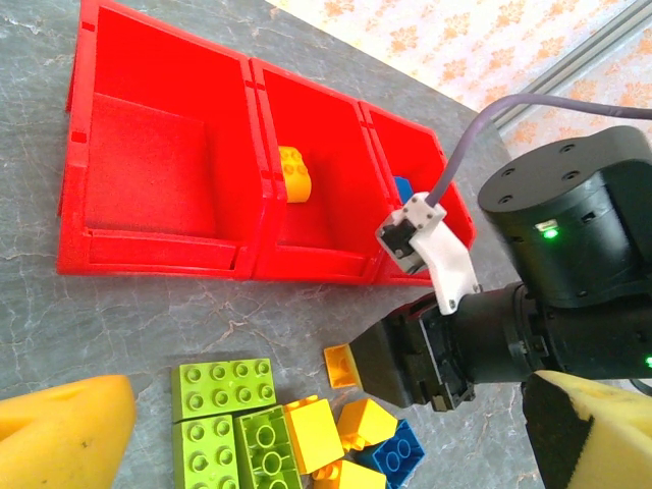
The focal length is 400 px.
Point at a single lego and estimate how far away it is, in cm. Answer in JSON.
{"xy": [295, 173], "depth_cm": 38.1}
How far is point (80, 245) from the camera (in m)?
0.221
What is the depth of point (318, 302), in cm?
35.6
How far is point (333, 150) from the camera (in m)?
0.412
